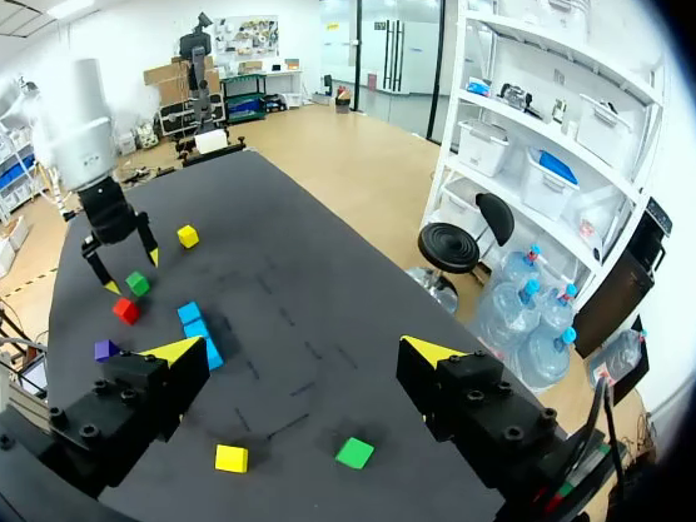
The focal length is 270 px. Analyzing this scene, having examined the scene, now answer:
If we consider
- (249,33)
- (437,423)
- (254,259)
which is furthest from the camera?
(249,33)

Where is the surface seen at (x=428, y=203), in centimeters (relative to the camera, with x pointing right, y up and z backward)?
(51.7, 35.6, -159.6)

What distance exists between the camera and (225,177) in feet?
2.155

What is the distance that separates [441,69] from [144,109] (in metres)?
4.113

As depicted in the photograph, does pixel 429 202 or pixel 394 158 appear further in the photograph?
pixel 394 158

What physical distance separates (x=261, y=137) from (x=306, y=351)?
3.111 metres

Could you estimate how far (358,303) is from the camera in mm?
416

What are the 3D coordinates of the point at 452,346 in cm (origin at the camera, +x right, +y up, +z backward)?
(16.5, -13.2, -37.4)

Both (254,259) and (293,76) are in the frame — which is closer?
(254,259)

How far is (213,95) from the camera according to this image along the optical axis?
2699 millimetres

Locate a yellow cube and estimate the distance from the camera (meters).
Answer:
(230, 458), 0.203 meters

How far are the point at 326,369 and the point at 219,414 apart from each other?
15.3 cm

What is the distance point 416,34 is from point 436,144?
1535mm

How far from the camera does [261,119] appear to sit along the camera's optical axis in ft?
11.029

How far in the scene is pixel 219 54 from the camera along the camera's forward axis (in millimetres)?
2797

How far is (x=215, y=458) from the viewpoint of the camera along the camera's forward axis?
21.9 cm

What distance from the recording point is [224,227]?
20.16 inches

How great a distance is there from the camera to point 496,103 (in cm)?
97.4
